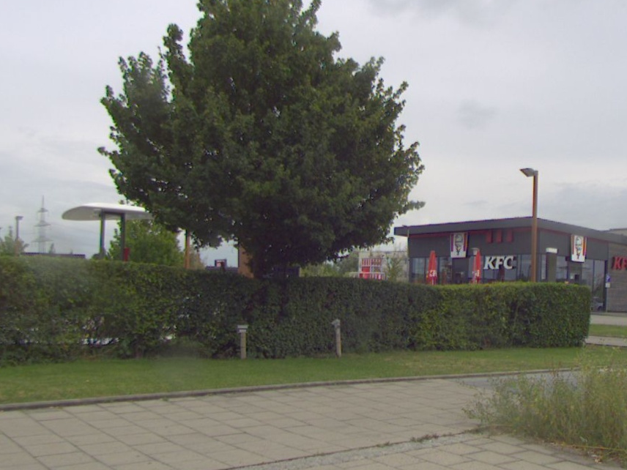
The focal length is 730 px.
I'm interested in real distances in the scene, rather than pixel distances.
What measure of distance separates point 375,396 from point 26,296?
17.6 feet

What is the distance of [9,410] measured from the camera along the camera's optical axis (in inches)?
264

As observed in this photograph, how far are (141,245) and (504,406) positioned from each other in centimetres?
2538

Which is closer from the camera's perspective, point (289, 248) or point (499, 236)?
point (289, 248)

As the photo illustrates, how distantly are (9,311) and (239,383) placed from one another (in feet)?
13.3

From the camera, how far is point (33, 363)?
1009 centimetres

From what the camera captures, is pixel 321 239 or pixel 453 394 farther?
pixel 321 239

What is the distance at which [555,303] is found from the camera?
55.0 ft

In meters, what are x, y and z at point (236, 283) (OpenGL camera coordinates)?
(-1.24, -0.78, -11.98)

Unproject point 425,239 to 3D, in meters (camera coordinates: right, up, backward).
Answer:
(9.71, -0.32, -62.03)

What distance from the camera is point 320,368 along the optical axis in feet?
32.8

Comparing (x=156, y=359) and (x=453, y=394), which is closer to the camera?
(x=453, y=394)

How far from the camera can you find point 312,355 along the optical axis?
12462 millimetres

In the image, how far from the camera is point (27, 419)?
6.37 meters

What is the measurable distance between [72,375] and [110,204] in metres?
8.69

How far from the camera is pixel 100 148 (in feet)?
46.3

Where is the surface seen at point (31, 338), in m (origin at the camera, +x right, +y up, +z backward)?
(-3.97, -1.43, -10.48)

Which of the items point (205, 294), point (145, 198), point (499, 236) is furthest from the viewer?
point (499, 236)

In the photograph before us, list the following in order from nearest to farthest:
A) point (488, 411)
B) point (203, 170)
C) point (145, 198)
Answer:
point (488, 411) < point (203, 170) < point (145, 198)

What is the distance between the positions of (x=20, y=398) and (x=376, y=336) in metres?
8.37

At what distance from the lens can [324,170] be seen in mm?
11437

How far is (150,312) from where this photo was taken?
11.3 metres

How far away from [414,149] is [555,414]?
262 inches
